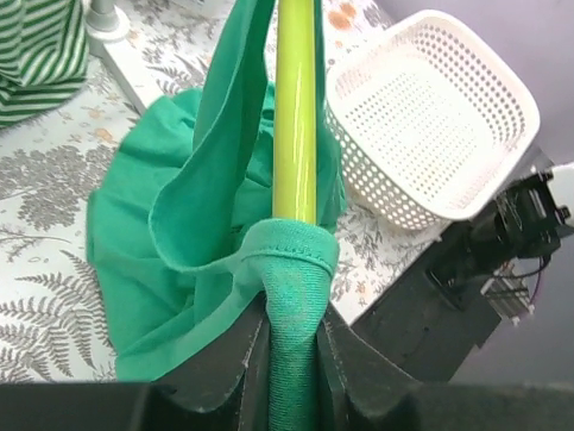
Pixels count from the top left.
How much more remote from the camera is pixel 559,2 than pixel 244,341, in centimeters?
58.3cm, approximately.

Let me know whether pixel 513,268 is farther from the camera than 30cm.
Yes.

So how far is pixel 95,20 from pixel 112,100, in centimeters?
I get 8.5cm.

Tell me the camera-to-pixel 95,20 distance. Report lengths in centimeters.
Close to 51.5cm.

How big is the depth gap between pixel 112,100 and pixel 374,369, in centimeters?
It's 43.6cm deeper.

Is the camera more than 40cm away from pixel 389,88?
Yes.

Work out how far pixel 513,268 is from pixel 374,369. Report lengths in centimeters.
Approximately 61.9cm.

